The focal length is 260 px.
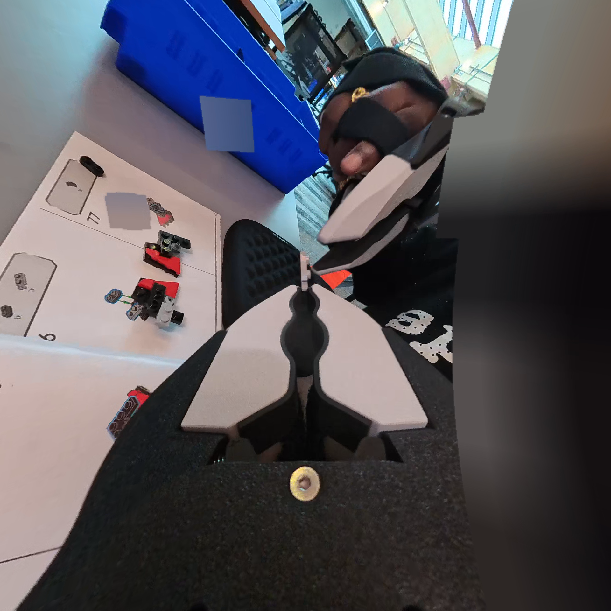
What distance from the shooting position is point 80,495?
109 millimetres

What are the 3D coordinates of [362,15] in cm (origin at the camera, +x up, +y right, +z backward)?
(515.0, 101.3, -454.7)

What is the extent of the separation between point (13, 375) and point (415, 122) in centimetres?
24.0

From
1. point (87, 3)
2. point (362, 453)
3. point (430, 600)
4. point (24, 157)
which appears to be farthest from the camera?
point (87, 3)

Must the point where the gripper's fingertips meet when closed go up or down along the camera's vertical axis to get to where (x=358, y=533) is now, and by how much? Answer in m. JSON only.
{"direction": "down", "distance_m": 0.047}

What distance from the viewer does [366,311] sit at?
36.4cm

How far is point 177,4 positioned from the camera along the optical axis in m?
0.248

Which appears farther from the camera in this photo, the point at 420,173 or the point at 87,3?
the point at 87,3

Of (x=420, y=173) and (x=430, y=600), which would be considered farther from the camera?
(x=420, y=173)

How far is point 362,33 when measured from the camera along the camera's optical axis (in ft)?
15.377

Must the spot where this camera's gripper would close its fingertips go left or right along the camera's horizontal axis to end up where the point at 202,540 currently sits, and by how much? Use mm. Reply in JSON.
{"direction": "left", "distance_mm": 17}

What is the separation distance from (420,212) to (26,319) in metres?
0.243

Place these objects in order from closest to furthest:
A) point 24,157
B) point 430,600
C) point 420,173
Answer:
point 430,600 → point 420,173 → point 24,157

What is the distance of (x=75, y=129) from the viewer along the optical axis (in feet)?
0.673

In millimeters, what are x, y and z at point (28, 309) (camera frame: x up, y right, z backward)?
(-2, -139, -128)

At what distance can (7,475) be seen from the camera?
0.099m

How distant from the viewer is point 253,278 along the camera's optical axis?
0.244 meters

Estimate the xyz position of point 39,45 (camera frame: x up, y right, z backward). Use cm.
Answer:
(22.6, -23.0, -22.2)

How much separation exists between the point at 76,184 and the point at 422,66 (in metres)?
0.246

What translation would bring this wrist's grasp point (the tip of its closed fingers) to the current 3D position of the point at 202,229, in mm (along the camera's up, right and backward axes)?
(66, -102, -109)

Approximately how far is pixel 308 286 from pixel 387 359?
0.060 metres

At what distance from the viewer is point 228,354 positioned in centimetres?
8.5

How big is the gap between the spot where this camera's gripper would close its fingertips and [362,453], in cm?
9.7

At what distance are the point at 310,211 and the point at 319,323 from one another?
9.437 ft

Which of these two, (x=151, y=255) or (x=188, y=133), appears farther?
(x=188, y=133)

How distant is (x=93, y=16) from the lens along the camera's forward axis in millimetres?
306

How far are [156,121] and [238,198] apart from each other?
0.116 meters
